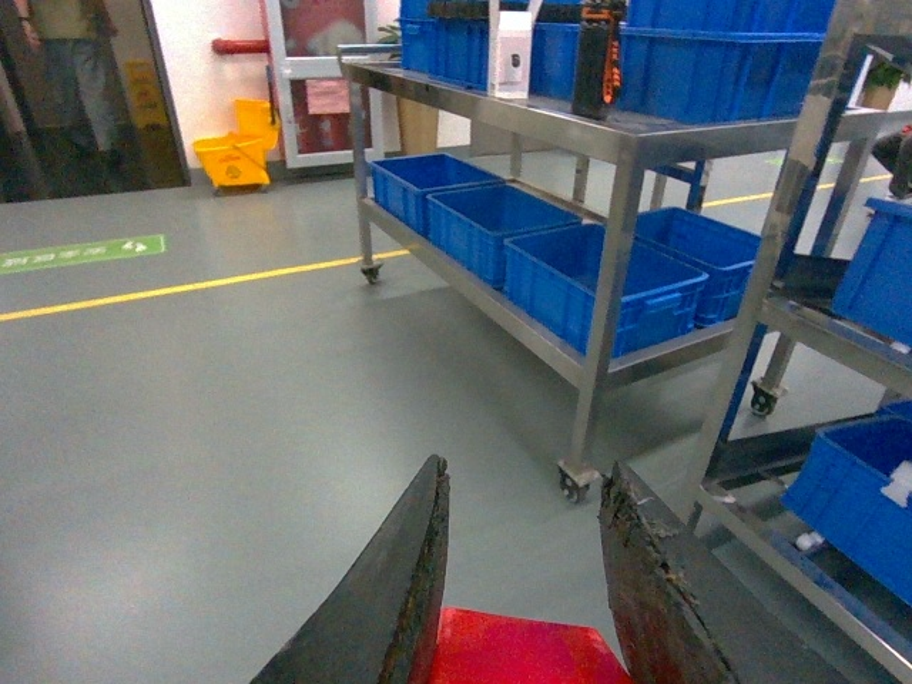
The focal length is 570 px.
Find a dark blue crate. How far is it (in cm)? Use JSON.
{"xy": [872, 298], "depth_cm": 84.5}
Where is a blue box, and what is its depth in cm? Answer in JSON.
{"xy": [502, 205], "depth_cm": 205.2}
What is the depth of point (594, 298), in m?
1.26
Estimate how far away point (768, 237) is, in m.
0.89
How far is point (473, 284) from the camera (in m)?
1.66
